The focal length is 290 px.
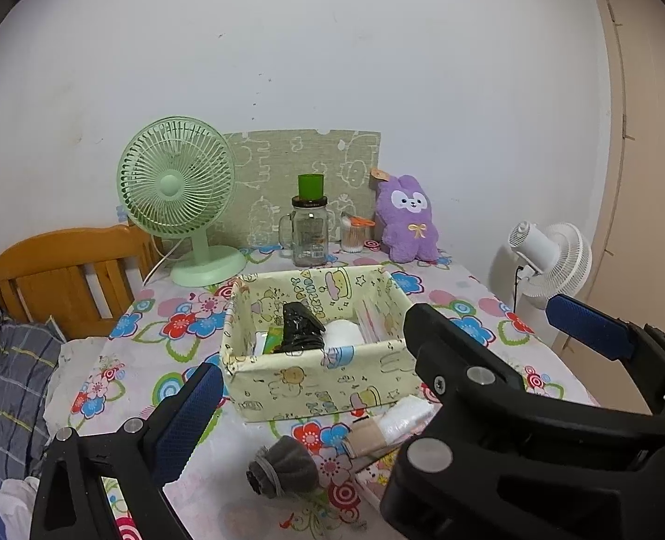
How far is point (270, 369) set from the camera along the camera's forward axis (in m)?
0.218

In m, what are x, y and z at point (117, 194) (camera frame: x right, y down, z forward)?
(-0.547, -0.198, 0.558)

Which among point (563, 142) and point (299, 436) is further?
point (563, 142)

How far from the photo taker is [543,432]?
38 mm

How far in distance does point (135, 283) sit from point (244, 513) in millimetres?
702

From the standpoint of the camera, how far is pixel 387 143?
645 mm

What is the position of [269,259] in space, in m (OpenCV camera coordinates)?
(-0.141, -0.024, 0.628)

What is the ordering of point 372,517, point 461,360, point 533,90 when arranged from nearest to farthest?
point 461,360 < point 372,517 < point 533,90

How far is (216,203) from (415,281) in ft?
1.293

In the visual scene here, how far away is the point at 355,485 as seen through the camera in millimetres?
200

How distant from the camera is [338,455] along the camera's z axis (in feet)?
0.754

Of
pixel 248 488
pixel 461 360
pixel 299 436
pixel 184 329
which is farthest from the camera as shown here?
pixel 184 329

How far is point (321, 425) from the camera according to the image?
0.261m

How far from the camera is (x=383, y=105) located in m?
0.600

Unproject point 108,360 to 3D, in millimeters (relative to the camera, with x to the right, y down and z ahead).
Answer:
(-334, 128, 313)

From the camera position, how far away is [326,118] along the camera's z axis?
1.958ft

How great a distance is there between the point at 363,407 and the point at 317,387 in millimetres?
67

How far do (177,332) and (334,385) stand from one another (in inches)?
11.03

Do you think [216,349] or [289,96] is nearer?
[216,349]

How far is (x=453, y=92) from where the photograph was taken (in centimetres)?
60.2

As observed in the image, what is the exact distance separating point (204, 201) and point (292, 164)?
272mm

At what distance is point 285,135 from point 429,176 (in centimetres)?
38.0
